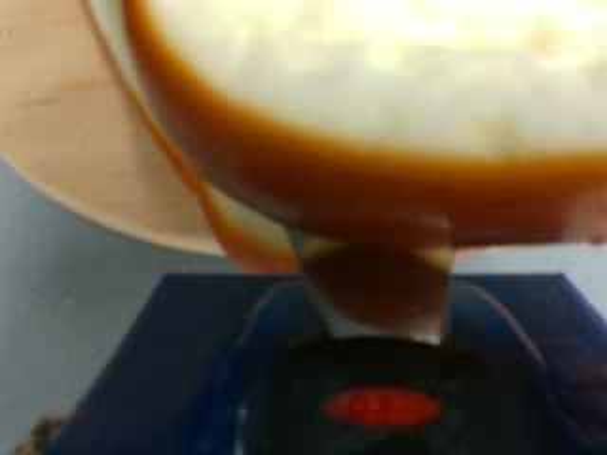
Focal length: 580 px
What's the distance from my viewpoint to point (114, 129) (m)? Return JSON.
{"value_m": 0.119}

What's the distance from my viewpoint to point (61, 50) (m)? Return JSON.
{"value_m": 0.123}

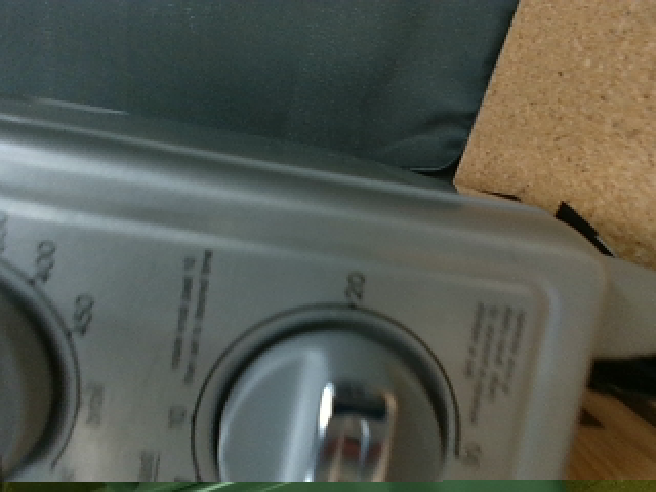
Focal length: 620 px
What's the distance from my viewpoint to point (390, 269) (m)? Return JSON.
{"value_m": 0.099}

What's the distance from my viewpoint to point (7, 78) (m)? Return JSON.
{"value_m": 0.364}

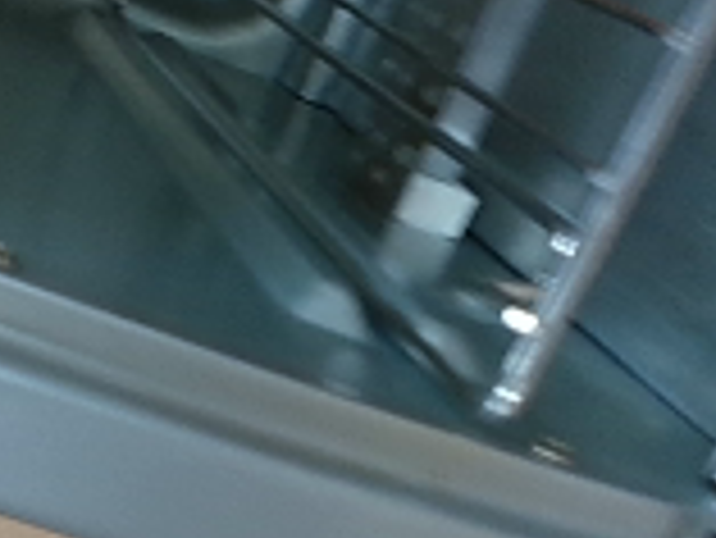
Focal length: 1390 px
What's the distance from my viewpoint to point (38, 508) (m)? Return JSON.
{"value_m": 0.162}

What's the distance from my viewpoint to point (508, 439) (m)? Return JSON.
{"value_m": 0.189}

